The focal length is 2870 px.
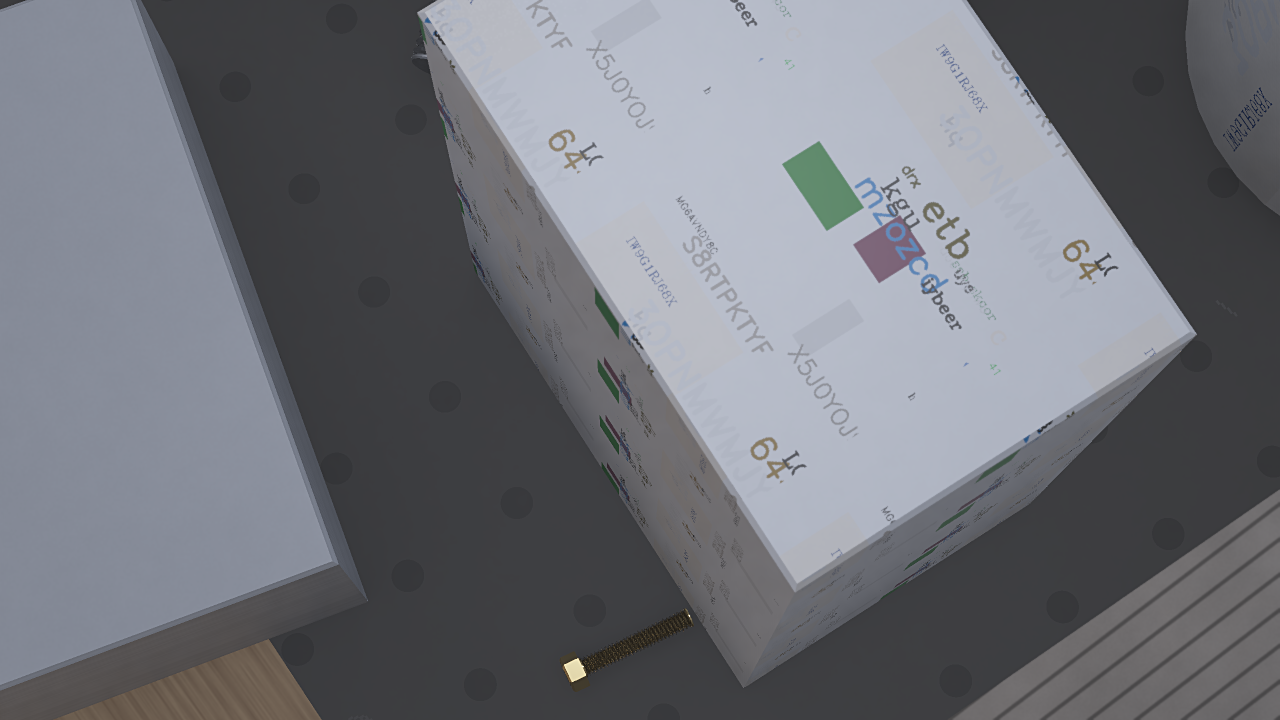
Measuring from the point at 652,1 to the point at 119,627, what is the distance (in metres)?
0.157

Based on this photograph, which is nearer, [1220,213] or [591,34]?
[591,34]

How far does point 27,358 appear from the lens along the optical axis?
1.619ft

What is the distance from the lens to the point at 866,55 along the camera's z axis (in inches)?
15.63

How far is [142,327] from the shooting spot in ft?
1.623

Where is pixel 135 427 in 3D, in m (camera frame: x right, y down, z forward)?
(-0.086, 0.012, 0.491)

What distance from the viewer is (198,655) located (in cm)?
53.0

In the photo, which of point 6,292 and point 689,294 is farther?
point 6,292

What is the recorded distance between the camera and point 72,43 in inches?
19.85

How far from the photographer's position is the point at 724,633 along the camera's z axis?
51.3cm

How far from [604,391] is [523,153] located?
76 millimetres

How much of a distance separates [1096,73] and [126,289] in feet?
0.649

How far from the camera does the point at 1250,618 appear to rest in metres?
1.214

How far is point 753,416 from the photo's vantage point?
1.270 ft

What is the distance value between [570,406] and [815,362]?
5.97 inches

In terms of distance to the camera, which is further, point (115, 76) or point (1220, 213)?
point (1220, 213)

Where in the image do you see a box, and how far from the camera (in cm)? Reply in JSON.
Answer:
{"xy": [793, 281], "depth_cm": 39.1}

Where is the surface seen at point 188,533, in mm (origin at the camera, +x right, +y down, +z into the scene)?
(-77, 30, 488)
